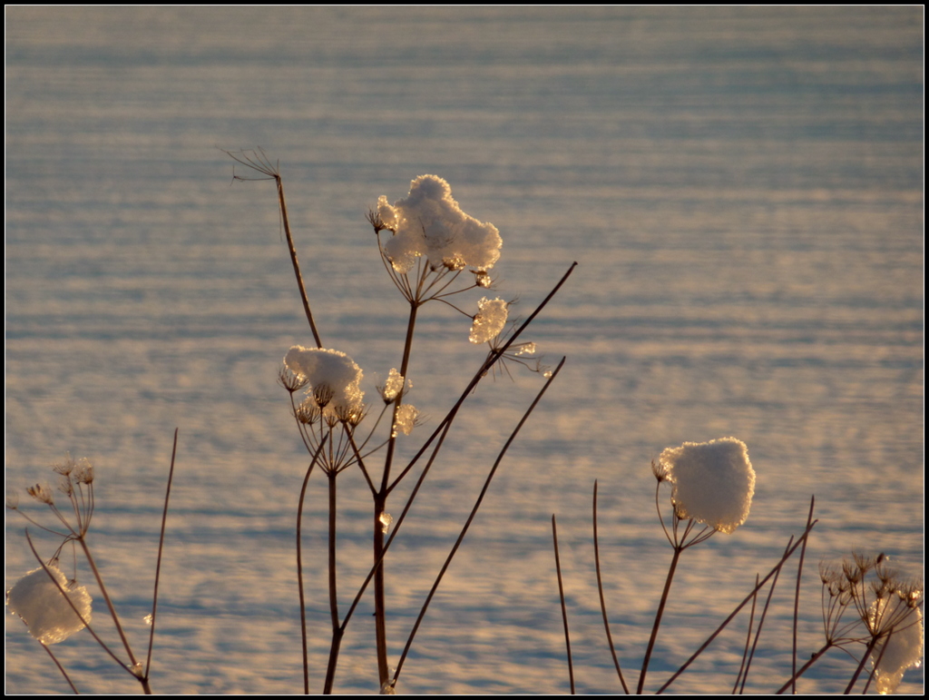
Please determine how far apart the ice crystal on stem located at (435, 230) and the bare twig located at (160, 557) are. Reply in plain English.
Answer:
Approximately 16.8 cm.
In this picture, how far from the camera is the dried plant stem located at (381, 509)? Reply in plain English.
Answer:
Roughly 61.6 cm from the viewpoint.
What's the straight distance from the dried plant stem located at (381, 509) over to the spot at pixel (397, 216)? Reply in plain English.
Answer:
I'd say 11.8 cm.
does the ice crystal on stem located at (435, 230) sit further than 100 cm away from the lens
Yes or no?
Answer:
no
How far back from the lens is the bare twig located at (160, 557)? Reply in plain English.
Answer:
Close to 61.1 cm.
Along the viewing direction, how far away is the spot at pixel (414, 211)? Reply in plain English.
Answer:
Estimated at 62.8 cm.
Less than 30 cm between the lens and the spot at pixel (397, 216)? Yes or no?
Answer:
no
